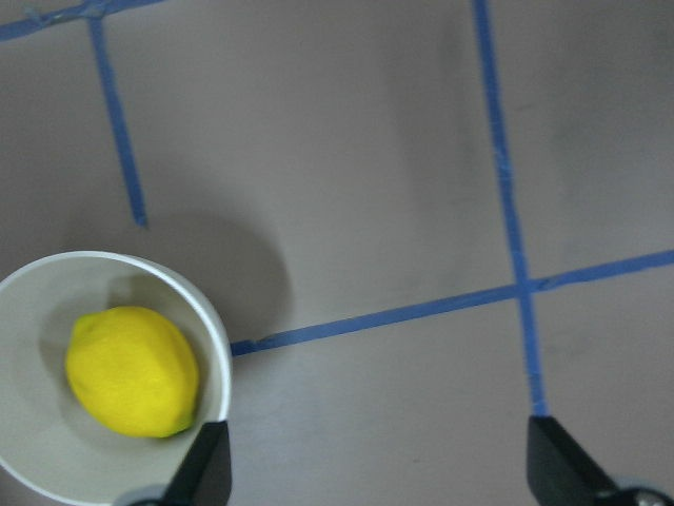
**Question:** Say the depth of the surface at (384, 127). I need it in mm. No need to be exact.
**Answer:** 322 mm

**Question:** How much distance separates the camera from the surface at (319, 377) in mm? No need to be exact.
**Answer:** 345 mm

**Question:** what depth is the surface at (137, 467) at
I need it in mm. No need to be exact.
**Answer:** 315 mm

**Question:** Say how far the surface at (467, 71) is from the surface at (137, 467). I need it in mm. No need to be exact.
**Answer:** 333 mm

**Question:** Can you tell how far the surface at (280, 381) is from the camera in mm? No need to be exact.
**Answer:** 345 mm

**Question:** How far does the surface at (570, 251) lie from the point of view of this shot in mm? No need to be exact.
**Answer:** 332 mm

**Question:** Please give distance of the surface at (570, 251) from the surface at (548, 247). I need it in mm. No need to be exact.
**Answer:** 15 mm

